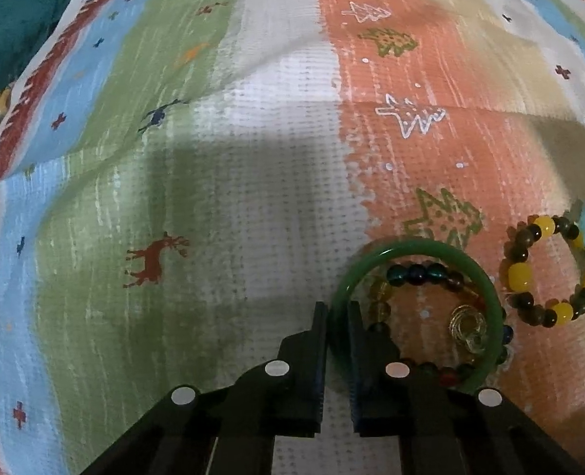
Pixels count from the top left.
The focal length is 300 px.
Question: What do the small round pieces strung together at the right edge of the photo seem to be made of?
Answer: Glossy beads, possibly glass or plastic

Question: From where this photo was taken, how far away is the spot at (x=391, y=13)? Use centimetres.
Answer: Close to 19.5 centimetres.

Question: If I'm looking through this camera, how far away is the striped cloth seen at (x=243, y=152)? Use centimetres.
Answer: Approximately 14.8 centimetres.

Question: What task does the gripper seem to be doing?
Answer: It seems to be reaching for or picking up a green ring-shaped object from the cloth.

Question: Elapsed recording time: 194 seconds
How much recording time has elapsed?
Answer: 194 seconds

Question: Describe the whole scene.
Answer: Dark gripper fingers reach in from the bottom of the view toward a smooth green ring lying on a wrinkled cloth with wide colored stripes and small animal and star-like designs. Strings of dark and colored beads lie inside and beside the ring.

